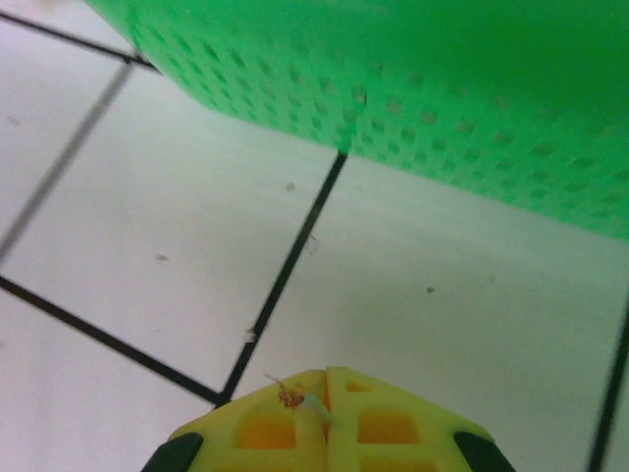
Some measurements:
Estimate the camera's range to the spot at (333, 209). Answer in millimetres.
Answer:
136 millimetres
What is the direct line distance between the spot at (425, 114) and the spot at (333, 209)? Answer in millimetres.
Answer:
60 millimetres
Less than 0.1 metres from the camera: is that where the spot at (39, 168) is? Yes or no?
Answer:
No
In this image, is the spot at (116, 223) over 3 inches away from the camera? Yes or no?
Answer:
Yes
